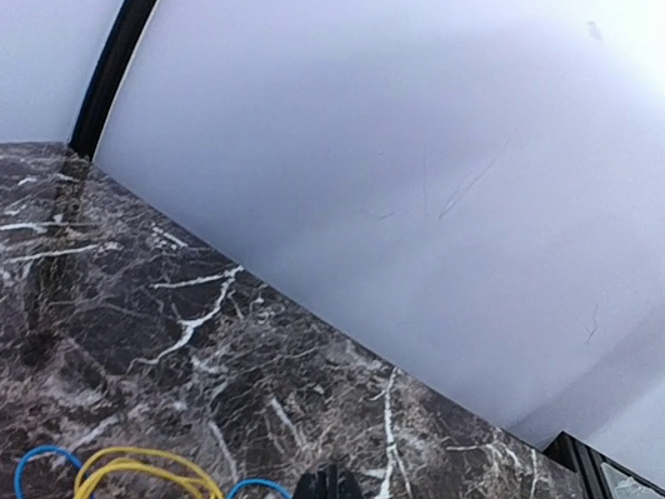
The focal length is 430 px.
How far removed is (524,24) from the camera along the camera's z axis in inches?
14.39

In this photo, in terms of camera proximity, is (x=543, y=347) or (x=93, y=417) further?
(x=543, y=347)

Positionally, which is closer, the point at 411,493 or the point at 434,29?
the point at 411,493

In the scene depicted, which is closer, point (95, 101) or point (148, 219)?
point (148, 219)

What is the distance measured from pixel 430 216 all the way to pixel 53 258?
1.129 feet

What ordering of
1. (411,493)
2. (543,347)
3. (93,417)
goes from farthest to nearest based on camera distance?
1. (543,347)
2. (411,493)
3. (93,417)

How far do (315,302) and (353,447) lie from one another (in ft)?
0.748

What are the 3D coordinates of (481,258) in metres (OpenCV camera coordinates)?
(0.152, 0.008, 0.420)

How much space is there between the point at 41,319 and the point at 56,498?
0.383 feet

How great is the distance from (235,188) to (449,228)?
0.780ft

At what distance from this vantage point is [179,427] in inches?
8.05

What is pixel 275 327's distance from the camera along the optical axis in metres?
0.343

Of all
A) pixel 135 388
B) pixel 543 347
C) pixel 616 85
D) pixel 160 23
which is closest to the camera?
pixel 135 388

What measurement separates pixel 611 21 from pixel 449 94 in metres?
0.202

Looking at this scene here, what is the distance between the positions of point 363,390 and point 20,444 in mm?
247

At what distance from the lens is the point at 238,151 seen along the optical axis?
0.466 meters

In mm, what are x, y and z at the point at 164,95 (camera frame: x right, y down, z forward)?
(-207, -192, 481)

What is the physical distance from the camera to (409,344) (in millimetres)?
455

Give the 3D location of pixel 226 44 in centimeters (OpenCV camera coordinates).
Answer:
(-12.1, -24.0, 45.1)

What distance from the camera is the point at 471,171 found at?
0.408 m

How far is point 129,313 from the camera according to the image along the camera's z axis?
263mm

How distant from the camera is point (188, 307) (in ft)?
1.004

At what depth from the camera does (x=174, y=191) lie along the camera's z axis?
495mm
